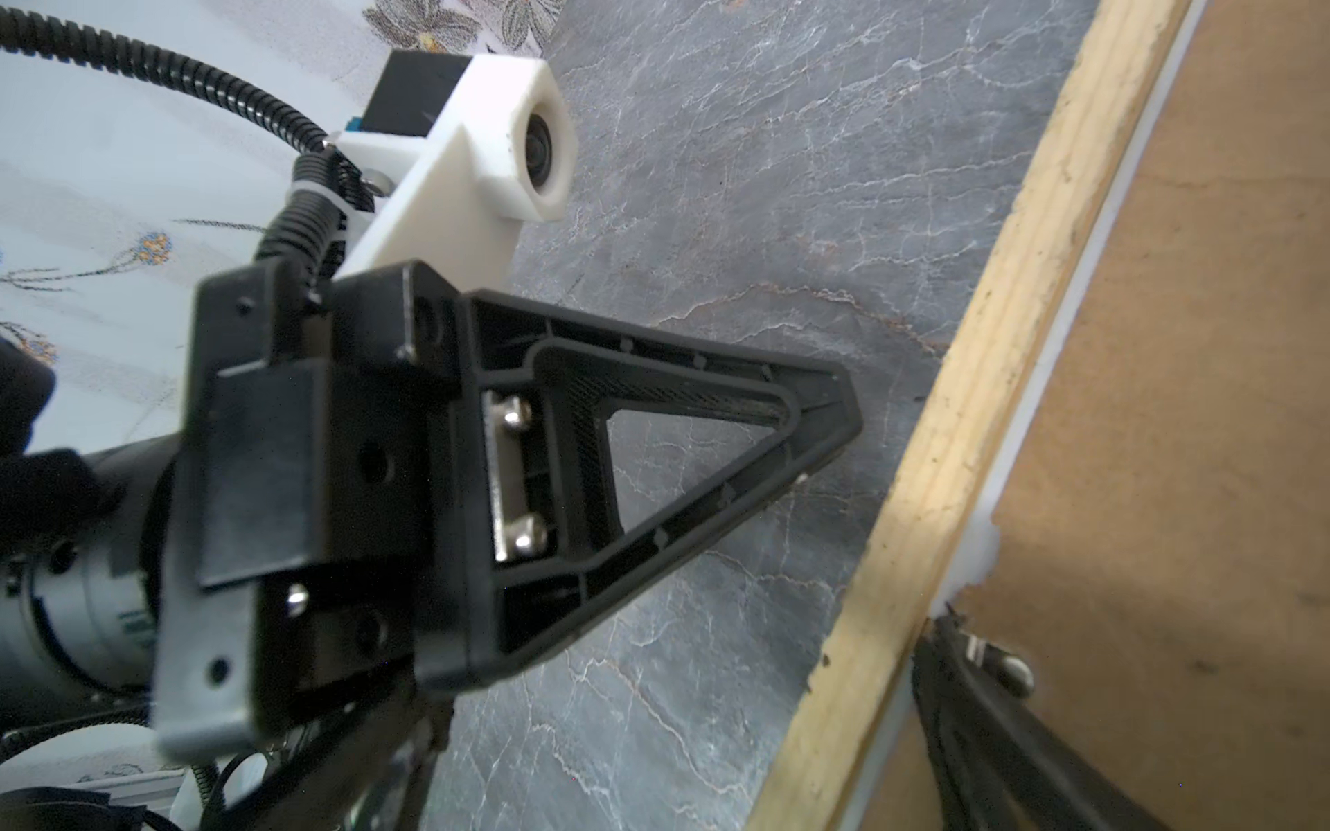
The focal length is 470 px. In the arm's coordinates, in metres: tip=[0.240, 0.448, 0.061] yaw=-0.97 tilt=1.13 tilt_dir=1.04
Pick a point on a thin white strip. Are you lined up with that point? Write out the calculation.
Thin white strip: pixel (977, 552)
Spot straight below the gripper: (677, 667)
Gap right in the image ≈ 0.050 m
Gap up in the image ≈ 0.019 m
Image right, in the arm's axes = (cos(yaw), sin(yaw)) = (cos(-0.97), sin(-0.97)) = (0.565, -0.825)
Image up, in the arm's axes = (-sin(yaw), cos(yaw)) = (0.825, 0.565)
Move = gap right * image right + gap up * image up = 0.050 * (0.565, -0.825) + 0.019 * (0.825, 0.565) = (0.044, -0.031) m
New position = tip + move = (0.240, 0.448) + (0.044, -0.031) = (0.284, 0.417) m
Length of the move = sqrt(0.044^2 + (-0.031)^2) = 0.054 m
Lined up (within 0.02 m)? 0.054 >= 0.02, so no
